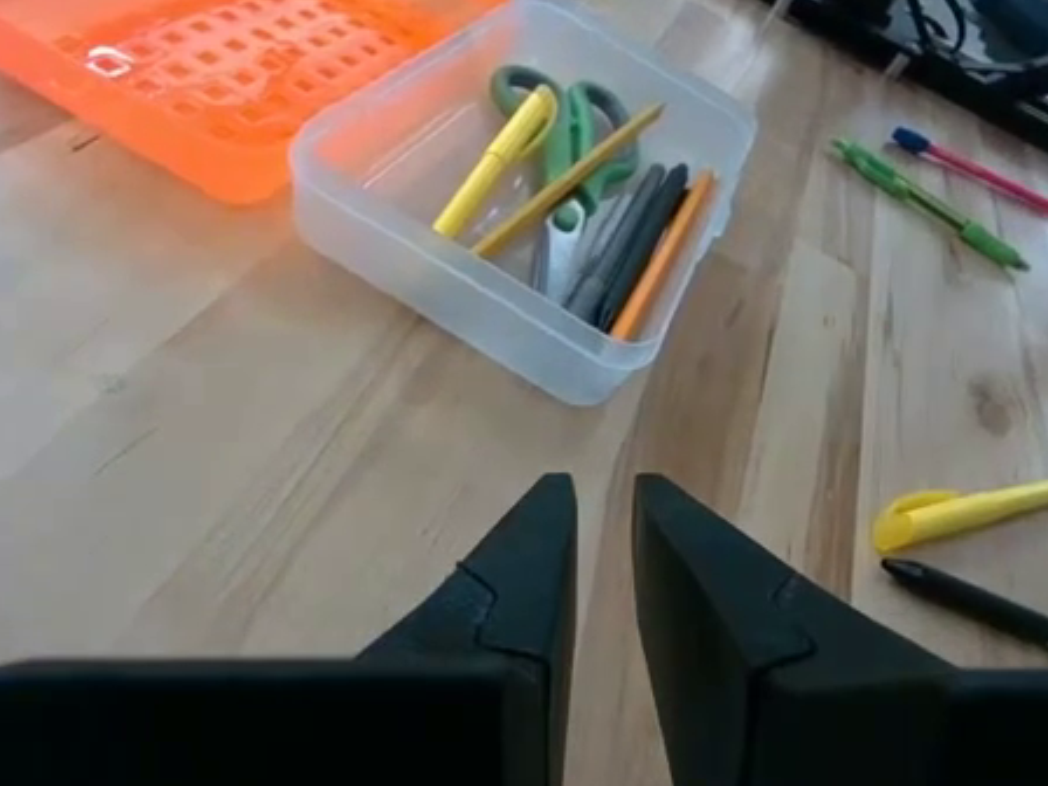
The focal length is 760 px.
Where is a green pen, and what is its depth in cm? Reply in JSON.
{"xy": [869, 164], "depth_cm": 47.2}
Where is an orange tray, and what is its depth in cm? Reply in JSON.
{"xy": [192, 50], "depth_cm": 30.5}
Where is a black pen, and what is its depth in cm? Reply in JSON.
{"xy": [929, 583], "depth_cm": 25.4}
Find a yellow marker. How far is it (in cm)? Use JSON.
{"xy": [929, 515], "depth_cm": 26.9}
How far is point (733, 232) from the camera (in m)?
0.370
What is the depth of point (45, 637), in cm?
16.0
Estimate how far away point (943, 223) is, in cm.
46.6
